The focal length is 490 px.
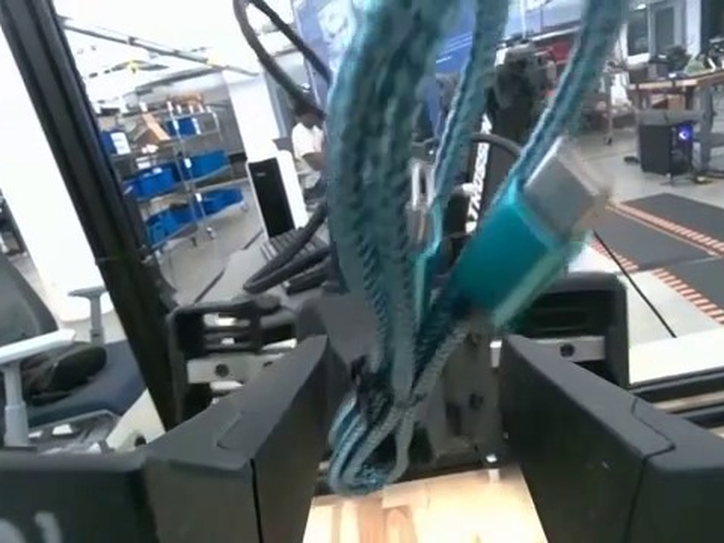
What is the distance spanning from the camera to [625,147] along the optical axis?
474.5 cm

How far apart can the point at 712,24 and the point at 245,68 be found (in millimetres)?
4161

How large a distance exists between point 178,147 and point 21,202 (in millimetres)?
1564

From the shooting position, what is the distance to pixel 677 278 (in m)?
2.617

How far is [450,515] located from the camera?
1.591 feet

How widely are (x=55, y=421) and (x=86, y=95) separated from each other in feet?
5.001

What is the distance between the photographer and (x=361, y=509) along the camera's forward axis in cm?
52.0

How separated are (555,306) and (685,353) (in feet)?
1.763

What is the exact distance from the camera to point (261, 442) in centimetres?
6.1

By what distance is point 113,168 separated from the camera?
447mm

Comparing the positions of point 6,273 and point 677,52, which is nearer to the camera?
point 6,273

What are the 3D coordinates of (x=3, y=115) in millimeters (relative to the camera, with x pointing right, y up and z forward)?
(-2578, 1124, 3517)

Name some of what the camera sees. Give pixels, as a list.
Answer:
- cable (401,227)
- teal plug (530,227)

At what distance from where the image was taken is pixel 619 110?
184.83 inches

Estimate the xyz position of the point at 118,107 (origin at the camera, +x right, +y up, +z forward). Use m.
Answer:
(-2.258, 1.519, 4.532)

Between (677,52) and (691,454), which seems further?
(677,52)

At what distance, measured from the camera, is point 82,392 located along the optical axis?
1.654 metres

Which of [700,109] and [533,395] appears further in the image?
[700,109]
